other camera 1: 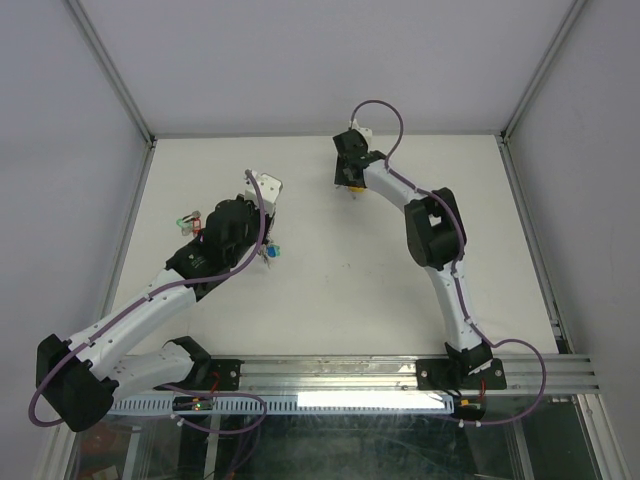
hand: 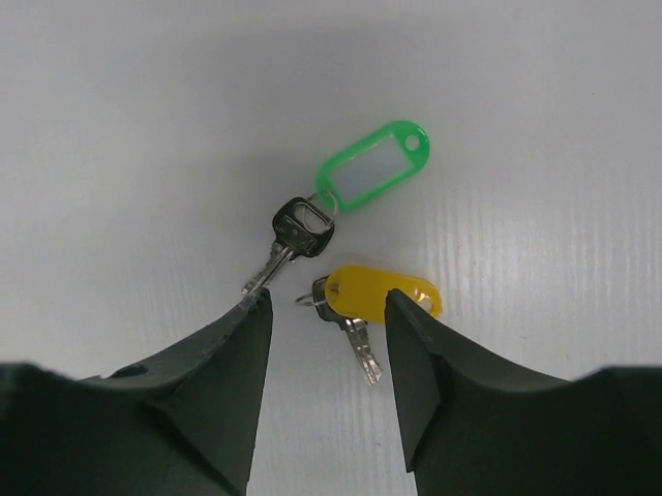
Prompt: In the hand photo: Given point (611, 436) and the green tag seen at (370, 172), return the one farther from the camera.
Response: The green tag seen at (370, 172).

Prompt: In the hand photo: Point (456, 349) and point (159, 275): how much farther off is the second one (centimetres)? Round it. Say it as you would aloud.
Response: Nine centimetres.

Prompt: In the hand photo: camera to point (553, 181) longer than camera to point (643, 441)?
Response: Yes.

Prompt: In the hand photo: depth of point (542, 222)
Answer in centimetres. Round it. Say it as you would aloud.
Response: Sixteen centimetres.

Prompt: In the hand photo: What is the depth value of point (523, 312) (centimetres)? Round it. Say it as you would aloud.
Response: Seventeen centimetres.

